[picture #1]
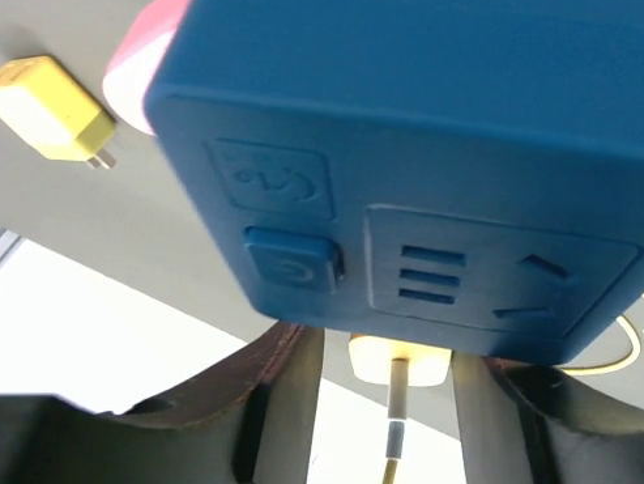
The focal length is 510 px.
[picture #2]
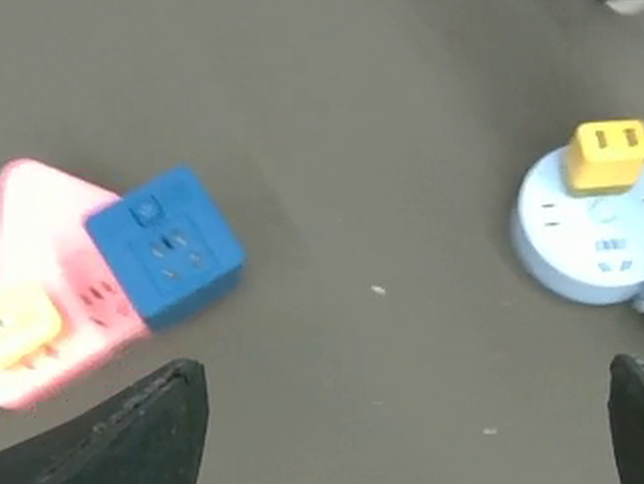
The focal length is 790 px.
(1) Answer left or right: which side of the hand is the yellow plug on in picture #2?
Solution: Left.
